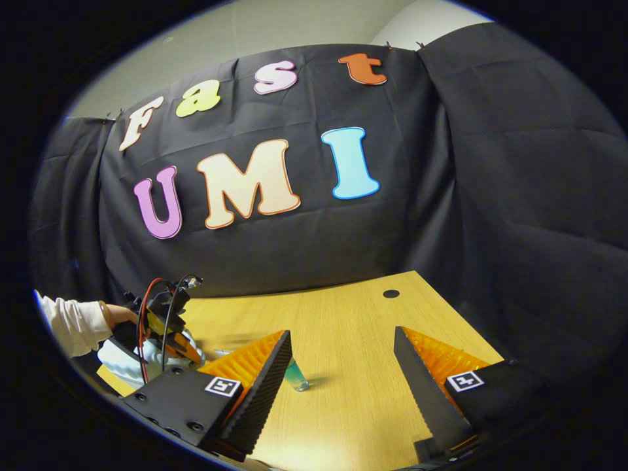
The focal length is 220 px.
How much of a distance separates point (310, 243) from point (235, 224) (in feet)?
0.972

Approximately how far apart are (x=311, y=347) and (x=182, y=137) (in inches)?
41.53

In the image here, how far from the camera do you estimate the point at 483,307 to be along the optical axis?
63.5 centimetres

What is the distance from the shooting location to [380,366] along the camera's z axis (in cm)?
35.7

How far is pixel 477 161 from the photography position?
1.868 feet

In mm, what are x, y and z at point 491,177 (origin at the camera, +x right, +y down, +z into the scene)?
(626, -250, 527)

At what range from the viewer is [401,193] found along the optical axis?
28.44 inches

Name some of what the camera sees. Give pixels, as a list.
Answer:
- white sleeve (76, 324)

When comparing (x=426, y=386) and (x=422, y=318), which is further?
(x=422, y=318)

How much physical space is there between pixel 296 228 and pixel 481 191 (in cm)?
72.4

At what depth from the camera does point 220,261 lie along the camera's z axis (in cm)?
79.6

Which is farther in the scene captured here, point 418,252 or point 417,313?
point 418,252

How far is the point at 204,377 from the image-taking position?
0.226ft

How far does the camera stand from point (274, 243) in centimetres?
76.4

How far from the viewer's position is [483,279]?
2.116ft

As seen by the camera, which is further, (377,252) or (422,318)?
(377,252)

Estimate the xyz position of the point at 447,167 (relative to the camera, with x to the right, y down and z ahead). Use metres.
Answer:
(0.537, -0.328, 0.700)

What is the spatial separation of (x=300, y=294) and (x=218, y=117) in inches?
36.45
